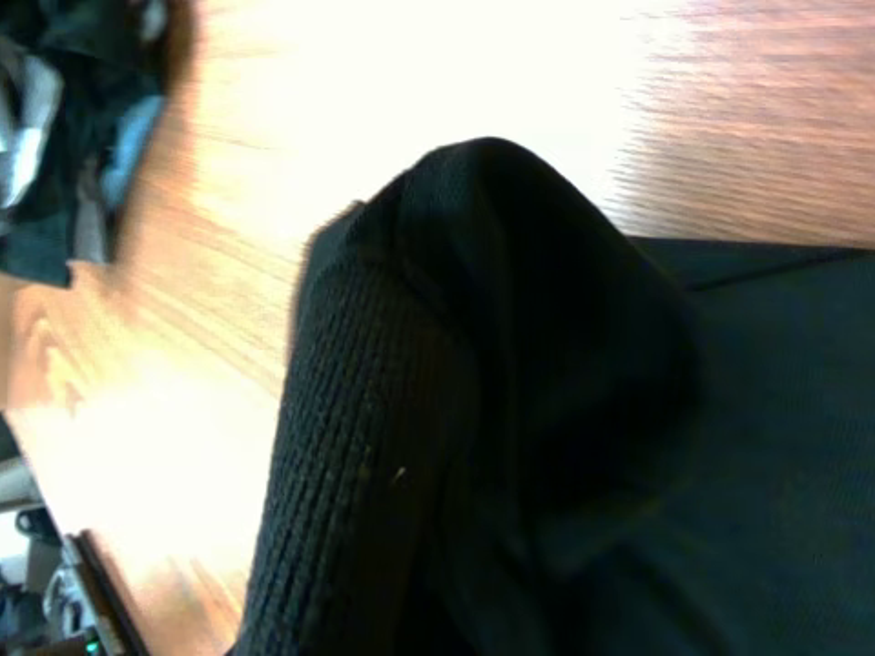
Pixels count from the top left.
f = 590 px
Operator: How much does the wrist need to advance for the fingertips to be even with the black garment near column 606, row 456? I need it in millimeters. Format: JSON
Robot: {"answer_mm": 58}
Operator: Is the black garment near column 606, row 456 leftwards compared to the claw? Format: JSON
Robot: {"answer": false}
